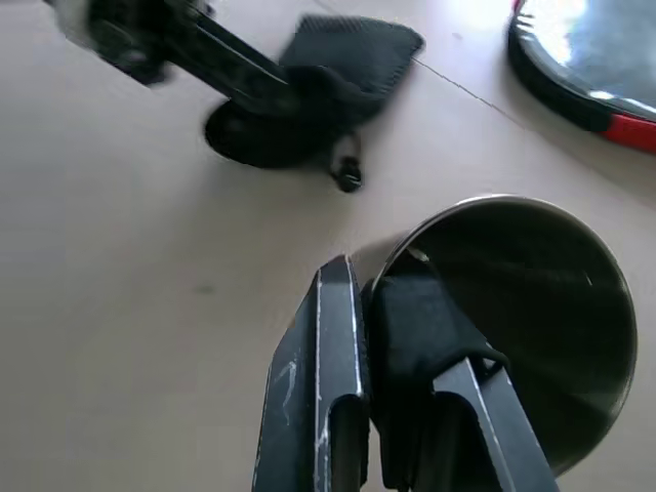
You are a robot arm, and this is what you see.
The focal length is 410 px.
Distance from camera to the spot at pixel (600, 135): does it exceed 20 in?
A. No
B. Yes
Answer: A. No
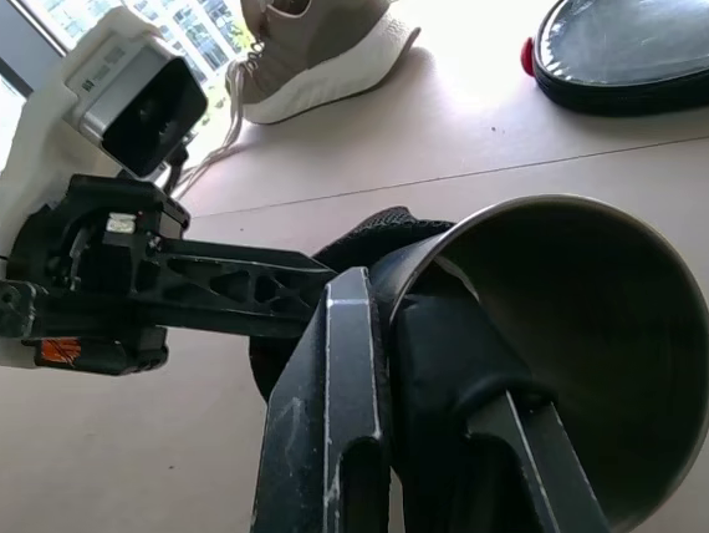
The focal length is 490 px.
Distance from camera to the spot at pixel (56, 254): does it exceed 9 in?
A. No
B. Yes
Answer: A. No
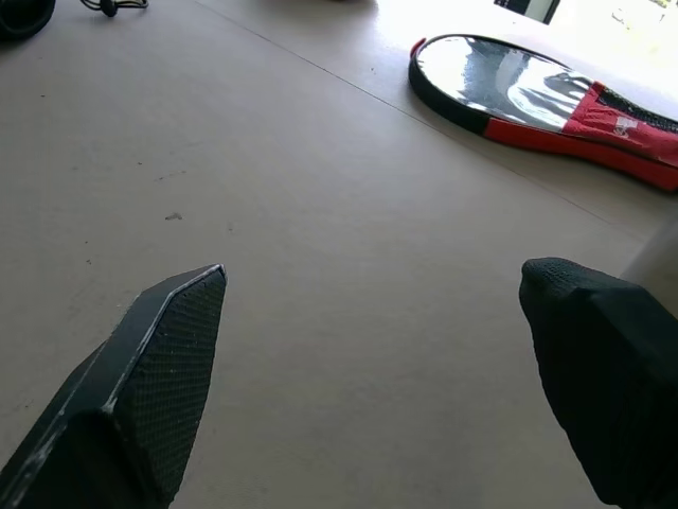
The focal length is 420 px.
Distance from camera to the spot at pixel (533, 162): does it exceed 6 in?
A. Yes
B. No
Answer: A. Yes
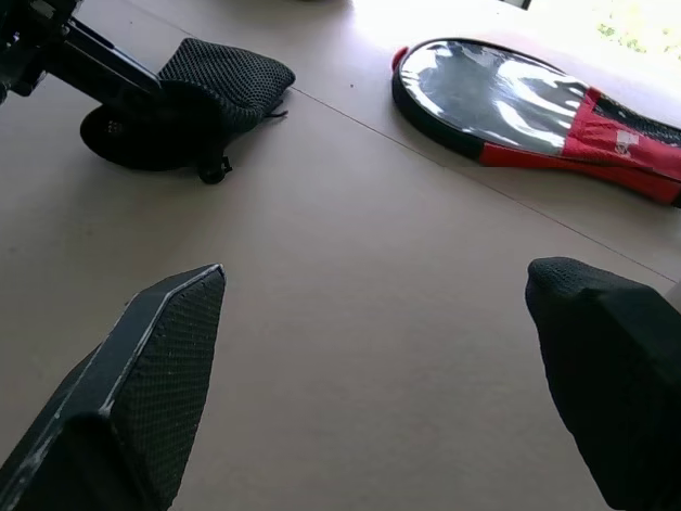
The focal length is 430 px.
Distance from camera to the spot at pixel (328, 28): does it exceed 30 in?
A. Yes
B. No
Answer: B. No
